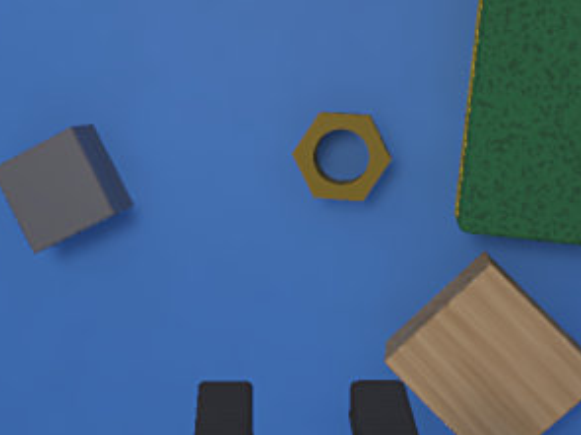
[request] At what distance from the camera does the block at <491, 363> appear?
[1] 282 mm
[2] 200 mm
[3] 142 mm
[reply] 1
[request] nearer the camera? the spot at pixel <146, 412> or the spot at pixel <558, 359>
[1] the spot at pixel <558, 359>
[2] the spot at pixel <146, 412>
[reply] 1
[request] What's the distance between the spot at pixel <325, 355> and the block at <491, 363>?
[1] 35 mm
[2] 56 mm
[reply] 2
[request] Straight-line distance, the nut at <320, 178> to the spot at pixel <361, 36>?
[1] 90 mm
[2] 46 mm
[3] 339 mm
[4] 174 mm
[reply] 2
[request] What depth would a depth sensor at the camera report for the spot at pixel <10, 195>?
[1] 137 mm
[2] 296 mm
[reply] 2
[request] Can you estimate how far the spot at pixel <10, 195> is from the spot at pixel <385, 50>?
[1] 80 mm
[2] 124 mm
[3] 190 mm
[reply] 2
[request] Measure the spot at pixel <146, 412> to the spot at pixel <251, 359>, straight line.
[1] 10 mm
[2] 20 mm
[3] 41 mm
[4] 5 mm
[reply] 3
